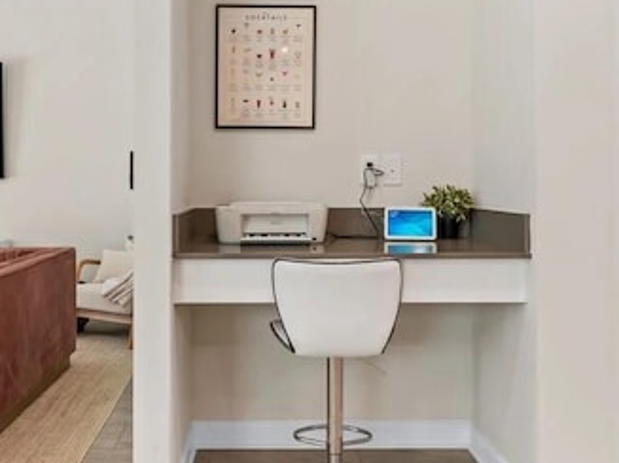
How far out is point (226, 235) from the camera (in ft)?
9.23

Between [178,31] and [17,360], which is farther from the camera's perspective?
[17,360]

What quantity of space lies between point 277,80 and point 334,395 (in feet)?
4.18

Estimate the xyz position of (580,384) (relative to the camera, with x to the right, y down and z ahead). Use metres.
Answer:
(0.86, 0.48, 2.50)

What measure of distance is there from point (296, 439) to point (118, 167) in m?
3.36

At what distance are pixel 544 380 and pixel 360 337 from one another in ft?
2.03

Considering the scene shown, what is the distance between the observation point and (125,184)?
5.82m

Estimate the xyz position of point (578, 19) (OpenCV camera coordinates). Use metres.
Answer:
(0.86, -0.68, 2.40)

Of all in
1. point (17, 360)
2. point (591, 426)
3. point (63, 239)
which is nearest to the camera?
point (591, 426)

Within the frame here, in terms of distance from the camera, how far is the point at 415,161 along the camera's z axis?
123 inches

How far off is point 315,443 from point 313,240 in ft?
2.56

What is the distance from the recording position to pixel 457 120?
122 inches

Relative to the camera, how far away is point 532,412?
8.30 ft

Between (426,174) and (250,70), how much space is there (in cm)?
84

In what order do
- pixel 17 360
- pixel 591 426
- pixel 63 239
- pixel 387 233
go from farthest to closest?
pixel 63 239 > pixel 17 360 > pixel 387 233 > pixel 591 426

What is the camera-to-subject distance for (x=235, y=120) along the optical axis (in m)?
3.05

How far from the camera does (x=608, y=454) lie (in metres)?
2.52

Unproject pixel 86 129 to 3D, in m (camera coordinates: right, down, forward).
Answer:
(-1.75, -0.80, 5.74)

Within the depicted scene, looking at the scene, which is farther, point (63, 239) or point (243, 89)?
point (63, 239)

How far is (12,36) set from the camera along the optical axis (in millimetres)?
5653

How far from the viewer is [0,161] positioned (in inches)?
223

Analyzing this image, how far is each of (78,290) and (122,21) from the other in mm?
2098

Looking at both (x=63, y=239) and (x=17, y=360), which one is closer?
(x=17, y=360)
